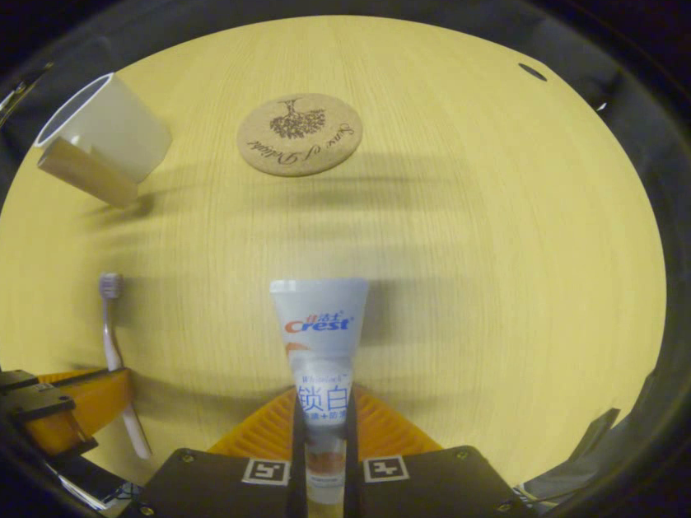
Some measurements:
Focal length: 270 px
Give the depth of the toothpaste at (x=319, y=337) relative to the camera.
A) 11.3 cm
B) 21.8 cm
A
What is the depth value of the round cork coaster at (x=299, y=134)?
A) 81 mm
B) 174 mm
B
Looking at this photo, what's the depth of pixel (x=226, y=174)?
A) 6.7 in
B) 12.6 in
A
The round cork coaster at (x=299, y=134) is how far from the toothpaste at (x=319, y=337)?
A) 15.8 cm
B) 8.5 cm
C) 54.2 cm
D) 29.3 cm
A
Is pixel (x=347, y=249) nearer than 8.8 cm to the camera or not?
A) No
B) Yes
A
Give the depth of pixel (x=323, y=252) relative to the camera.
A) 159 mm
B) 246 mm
A
